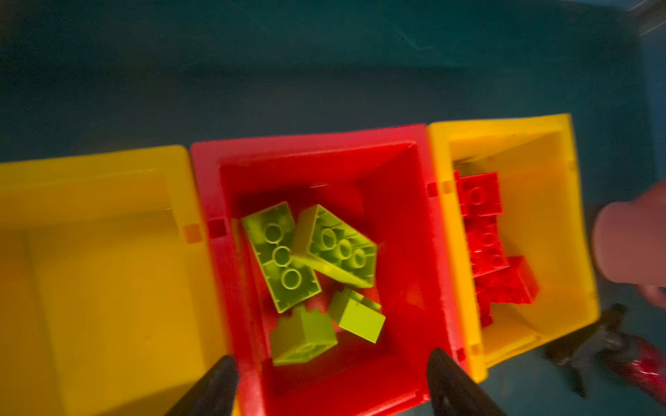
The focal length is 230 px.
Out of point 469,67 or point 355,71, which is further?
point 469,67

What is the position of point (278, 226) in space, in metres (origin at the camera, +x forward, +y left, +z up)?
(0.154, 0.034, -0.004)

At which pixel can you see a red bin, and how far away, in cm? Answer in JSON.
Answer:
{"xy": [396, 216], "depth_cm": 15.8}

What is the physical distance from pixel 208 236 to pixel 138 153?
4.1 cm

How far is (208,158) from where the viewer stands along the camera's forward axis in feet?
0.327

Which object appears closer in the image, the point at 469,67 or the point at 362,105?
the point at 362,105

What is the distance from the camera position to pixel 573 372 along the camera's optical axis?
25.8cm

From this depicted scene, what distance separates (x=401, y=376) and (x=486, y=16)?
34.0 cm

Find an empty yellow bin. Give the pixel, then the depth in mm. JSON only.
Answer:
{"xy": [90, 252], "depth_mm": 150}

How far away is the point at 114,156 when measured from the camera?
0.092 meters

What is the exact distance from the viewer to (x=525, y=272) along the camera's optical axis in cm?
18.7

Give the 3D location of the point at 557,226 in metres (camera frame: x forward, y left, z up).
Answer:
(0.174, -0.171, -0.004)

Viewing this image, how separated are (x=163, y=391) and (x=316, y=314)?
0.381 feet

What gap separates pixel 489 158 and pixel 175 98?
25.6 cm

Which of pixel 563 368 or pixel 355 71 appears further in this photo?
pixel 563 368

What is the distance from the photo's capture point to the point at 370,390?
6.61 inches

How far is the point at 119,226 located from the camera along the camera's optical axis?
0.506 feet

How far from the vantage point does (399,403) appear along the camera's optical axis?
0.158m

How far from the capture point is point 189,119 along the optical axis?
169 millimetres
